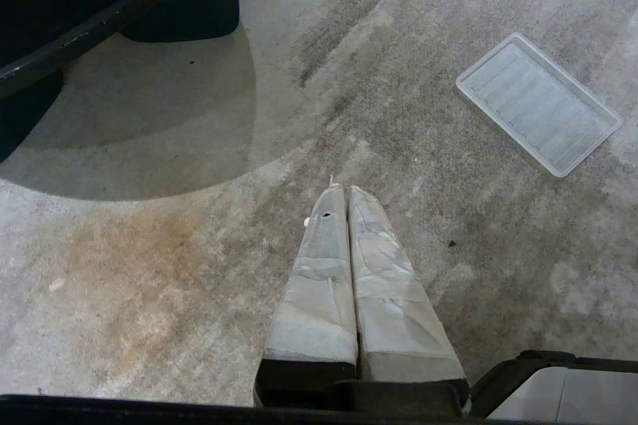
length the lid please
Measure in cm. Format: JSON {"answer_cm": 27.2}
